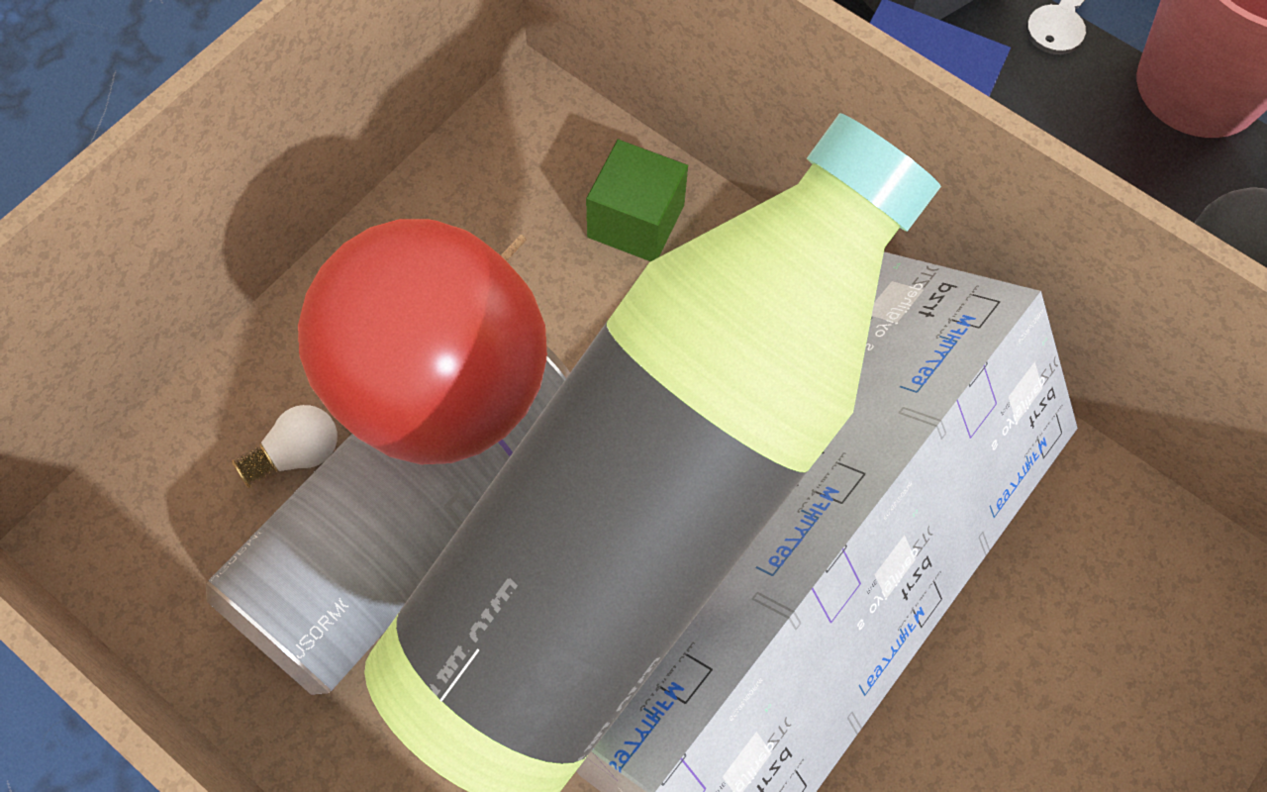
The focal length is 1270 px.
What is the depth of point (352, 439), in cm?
42.0
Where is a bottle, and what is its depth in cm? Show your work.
Position in the image: (645, 477)
Endpoints: (429, 766), (894, 147)
Size in pixels = sqrt((894 - 429)^2 + (766 - 147)^2) = 774 px
Physical size: about 18.4 cm
Distance from the camera = focal length * physical size / size in pixels = 1270 * 18.4 / 774 = 30.2 cm
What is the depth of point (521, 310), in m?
0.366
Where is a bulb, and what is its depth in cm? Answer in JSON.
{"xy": [291, 444], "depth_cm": 44.5}
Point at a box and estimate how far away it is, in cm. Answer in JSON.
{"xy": [856, 545], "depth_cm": 36.0}
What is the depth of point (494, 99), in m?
0.531
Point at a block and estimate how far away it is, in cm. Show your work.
Position in the image: (635, 200)
Endpoints: (617, 249), (653, 152)
Size in pixels = sqrt((653 - 617)^2 + (249 - 152)^2) = 103 px
Physical size: about 4.0 cm
Distance from the camera = focal length * physical size / size in pixels = 1270 * 4.0 / 103 = 49.3 cm
